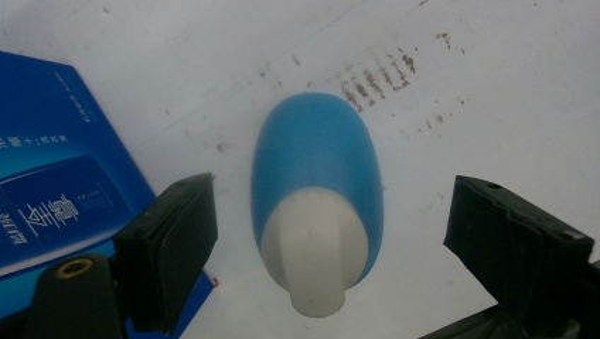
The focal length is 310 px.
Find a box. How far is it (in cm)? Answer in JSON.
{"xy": [75, 191], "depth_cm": 21.4}
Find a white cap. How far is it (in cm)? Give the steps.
Pixel: (316, 242)
Edges: (282, 200), (346, 288)
Apparent size = √((346 - 282)² + (288 - 200)²) = 109 px
Actual size ≈ 3.2 cm
Depth = focal length · actual size / apparent size = 310 · 3.2 / 109 = 9.1 cm
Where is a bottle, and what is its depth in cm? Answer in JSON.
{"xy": [317, 195], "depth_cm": 9.6}
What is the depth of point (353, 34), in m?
0.257
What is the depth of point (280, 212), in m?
0.094
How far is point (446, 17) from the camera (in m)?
0.250
